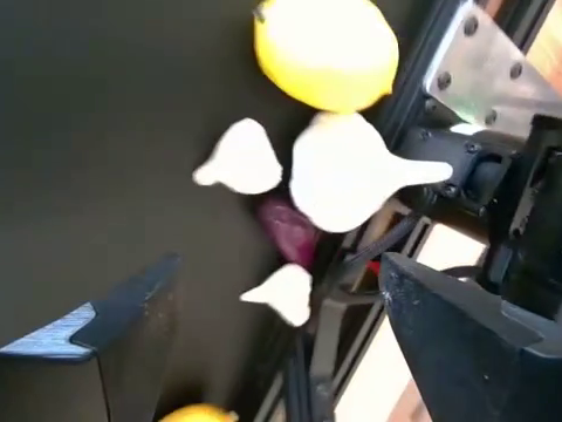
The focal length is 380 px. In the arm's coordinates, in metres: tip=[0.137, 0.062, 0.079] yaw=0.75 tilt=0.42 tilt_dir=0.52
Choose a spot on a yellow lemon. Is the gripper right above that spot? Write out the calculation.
Yellow lemon: at (326, 45)
Where the gripper would land: (200, 170)
Gap right in the picture ≈ 0.046 m
Gap up in the picture ≈ 0.058 m
Picture right, in the arm's axes = (cos(yaw), sin(yaw)) = (cos(0.75), sin(0.75)) = (0.732, 0.682)
Picture up, in the arm's axes = (-sin(yaw), cos(yaw)) = (-0.682, 0.732)
Move = gap right × picture right + gap up × picture up = 0.046 × (0.732, 0.682) + 0.058 × (-0.682, 0.732) = (-0.006, 0.074) m
Goal = tip + move = (0.137, 0.062) + (-0.006, 0.074) = (0.131, 0.136) m
Length of the move = √((-0.006)² + 0.074²) = 0.074 m
Lined up (within 0.02 m)? 0.074 ≥ 0.02, so no
